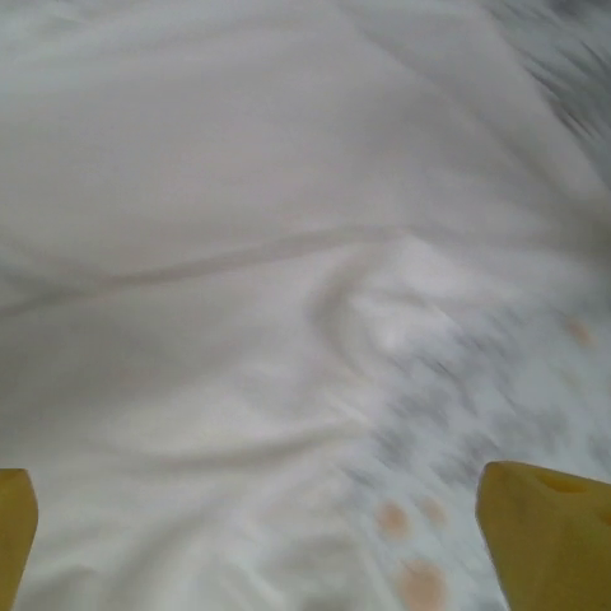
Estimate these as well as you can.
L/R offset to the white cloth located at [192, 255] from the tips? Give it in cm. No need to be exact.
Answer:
4 centimeters to the left
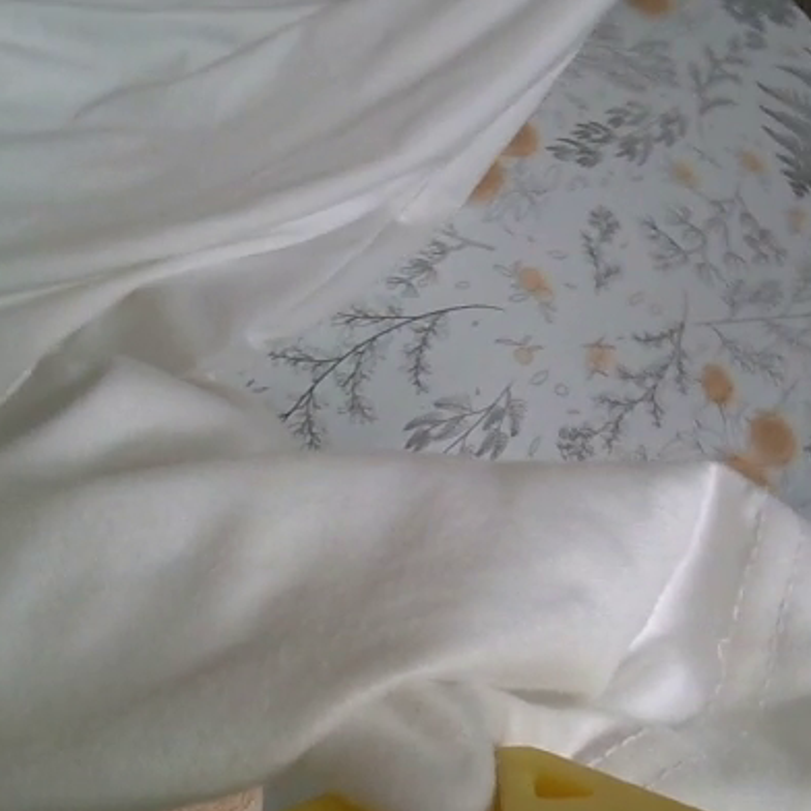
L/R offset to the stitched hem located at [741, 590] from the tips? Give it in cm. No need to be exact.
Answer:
4 centimeters to the right
